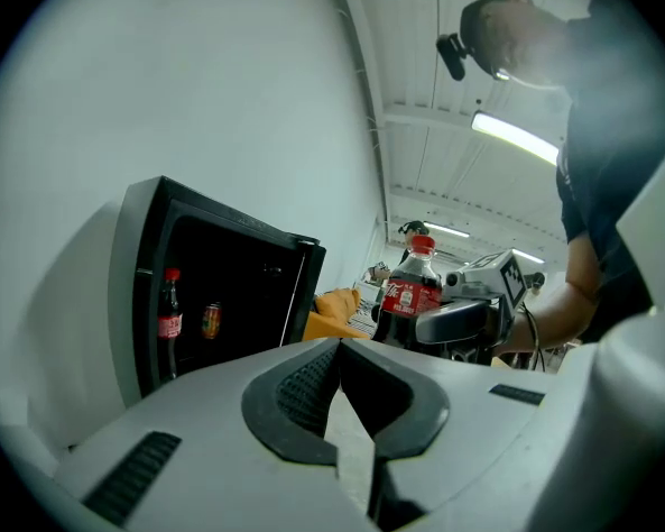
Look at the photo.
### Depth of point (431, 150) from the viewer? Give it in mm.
I'd estimate 1818 mm.

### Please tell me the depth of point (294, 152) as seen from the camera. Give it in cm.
Approximately 82.4 cm.

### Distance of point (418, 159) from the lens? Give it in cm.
Around 209.3 cm.

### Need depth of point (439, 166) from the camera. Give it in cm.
The depth is 204.2 cm.

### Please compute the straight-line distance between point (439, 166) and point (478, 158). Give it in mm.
They're about 600 mm apart.

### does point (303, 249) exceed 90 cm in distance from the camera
no

